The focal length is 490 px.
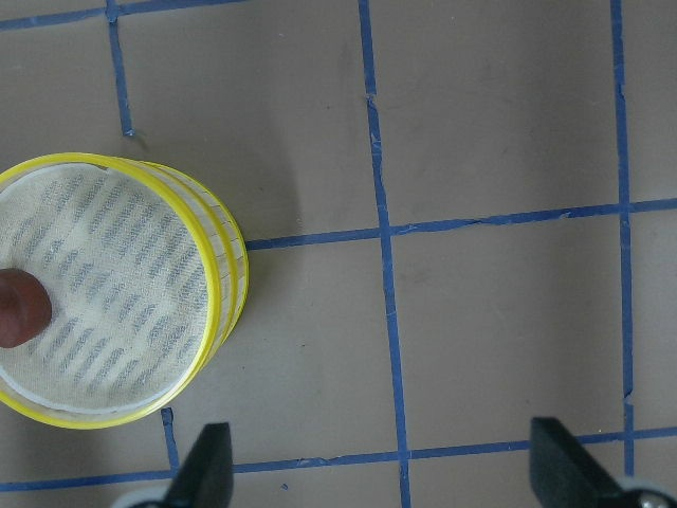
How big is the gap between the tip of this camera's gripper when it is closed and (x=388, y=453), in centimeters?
39.3

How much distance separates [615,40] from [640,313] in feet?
0.877

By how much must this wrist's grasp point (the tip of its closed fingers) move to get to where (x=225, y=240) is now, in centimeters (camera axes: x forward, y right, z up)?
(27.0, -11.2, 6.9)

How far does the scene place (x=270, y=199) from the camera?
490 millimetres

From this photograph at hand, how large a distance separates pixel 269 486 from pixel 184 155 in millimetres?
358

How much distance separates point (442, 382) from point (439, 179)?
0.208m

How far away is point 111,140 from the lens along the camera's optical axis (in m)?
0.486

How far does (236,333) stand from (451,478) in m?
0.274

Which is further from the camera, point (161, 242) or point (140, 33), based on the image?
point (140, 33)

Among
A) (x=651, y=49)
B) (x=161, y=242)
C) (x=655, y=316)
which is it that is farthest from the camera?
(x=655, y=316)

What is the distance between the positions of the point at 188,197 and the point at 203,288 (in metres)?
0.077

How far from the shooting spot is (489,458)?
0.518m

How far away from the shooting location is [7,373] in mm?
408

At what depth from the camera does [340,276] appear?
49.8 centimetres

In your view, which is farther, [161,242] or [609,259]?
[609,259]

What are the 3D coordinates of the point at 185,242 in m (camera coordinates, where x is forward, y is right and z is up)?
(0.410, -0.129, 0.009)

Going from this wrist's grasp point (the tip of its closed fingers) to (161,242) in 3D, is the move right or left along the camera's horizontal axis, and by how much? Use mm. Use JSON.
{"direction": "left", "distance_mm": 161}

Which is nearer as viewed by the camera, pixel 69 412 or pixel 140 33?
pixel 69 412

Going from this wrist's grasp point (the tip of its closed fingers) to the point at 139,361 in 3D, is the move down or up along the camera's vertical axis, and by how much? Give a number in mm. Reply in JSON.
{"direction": "down", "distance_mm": 35}

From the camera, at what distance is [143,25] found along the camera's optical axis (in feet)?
1.549

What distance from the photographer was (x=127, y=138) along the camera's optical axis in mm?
485

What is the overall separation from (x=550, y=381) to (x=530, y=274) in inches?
4.52

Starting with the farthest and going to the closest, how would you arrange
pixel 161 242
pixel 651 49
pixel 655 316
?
pixel 655 316 → pixel 651 49 → pixel 161 242

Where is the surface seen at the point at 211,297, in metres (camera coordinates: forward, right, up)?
(0.379, -0.100, -0.034)

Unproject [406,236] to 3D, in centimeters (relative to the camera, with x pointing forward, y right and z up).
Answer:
(49.0, 6.6, 1.7)

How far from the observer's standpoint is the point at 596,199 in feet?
1.577

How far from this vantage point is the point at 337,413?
51.6 cm
